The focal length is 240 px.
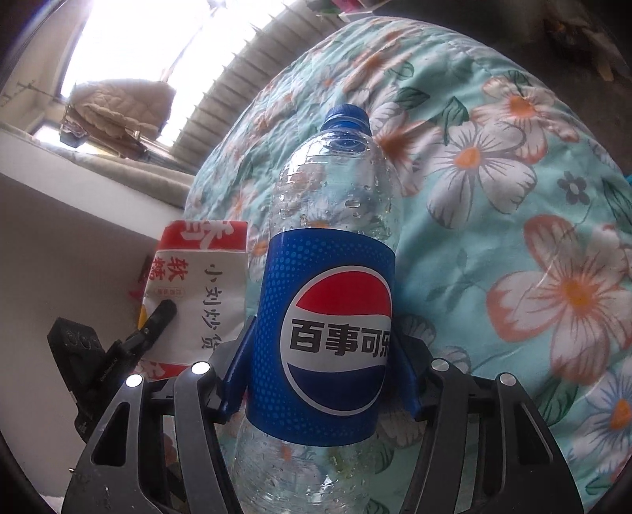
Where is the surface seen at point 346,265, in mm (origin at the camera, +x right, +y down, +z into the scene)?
(9, 2, 91)

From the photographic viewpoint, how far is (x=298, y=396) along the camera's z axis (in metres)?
0.077

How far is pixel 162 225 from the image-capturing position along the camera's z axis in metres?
1.141

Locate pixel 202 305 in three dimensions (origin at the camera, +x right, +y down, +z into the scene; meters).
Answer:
(-0.116, 0.043, 0.213)

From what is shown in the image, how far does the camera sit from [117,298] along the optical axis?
1.067m

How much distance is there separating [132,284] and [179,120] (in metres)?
1.651

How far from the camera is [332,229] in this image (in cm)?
9.4

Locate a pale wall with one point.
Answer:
(59,253)

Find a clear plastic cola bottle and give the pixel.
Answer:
(332, 308)

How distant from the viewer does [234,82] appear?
164.1cm

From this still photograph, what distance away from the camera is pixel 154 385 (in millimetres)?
66

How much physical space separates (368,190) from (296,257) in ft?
0.145

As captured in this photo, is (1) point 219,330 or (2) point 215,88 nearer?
(1) point 219,330

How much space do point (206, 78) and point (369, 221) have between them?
93.33 inches

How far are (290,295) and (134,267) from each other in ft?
4.752

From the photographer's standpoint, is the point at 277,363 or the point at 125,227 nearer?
the point at 277,363

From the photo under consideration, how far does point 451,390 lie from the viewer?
2.47 inches

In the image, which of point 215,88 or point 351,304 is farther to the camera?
point 215,88

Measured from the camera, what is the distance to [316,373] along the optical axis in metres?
0.080
